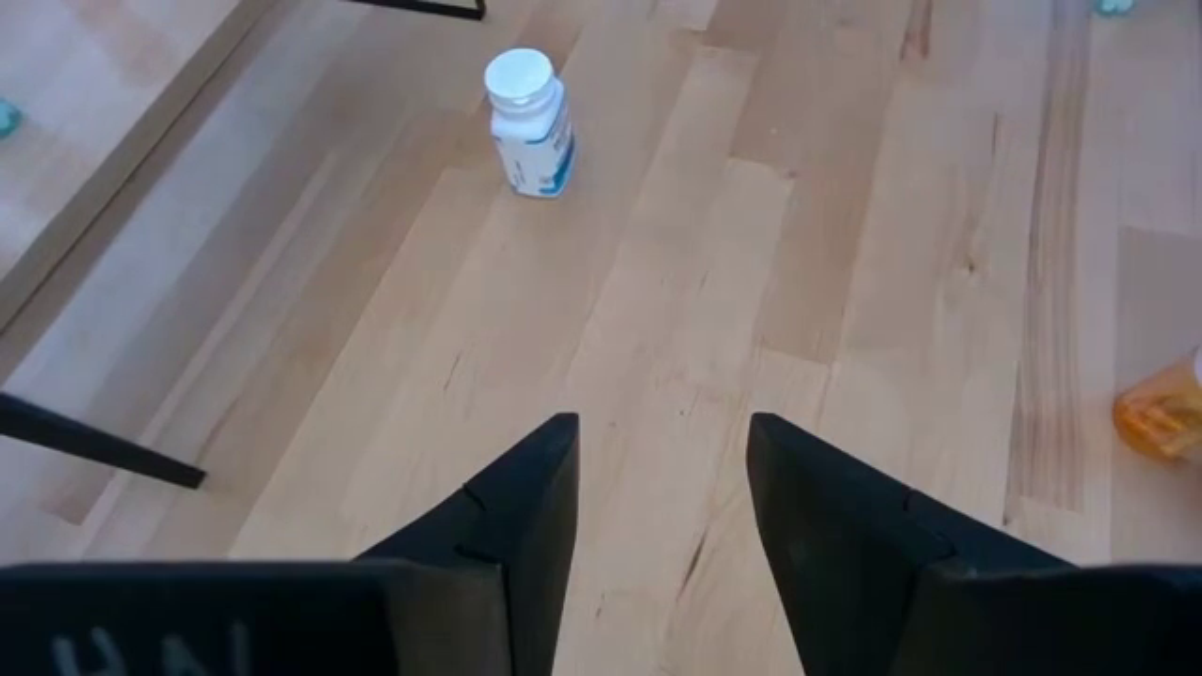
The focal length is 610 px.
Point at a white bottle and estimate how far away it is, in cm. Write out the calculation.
Location: (528, 121)
Endpoints: (517, 47), (543, 195)
Apparent size = √((543 - 517)² + (195 - 47)²) = 150 px
True size ≈ 8.9 cm
Distance = focal length · true size / apparent size = 610 · 8.9 / 150 = 36.2 cm
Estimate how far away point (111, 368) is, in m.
0.39
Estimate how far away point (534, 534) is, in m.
0.07
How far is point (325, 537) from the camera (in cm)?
32.9
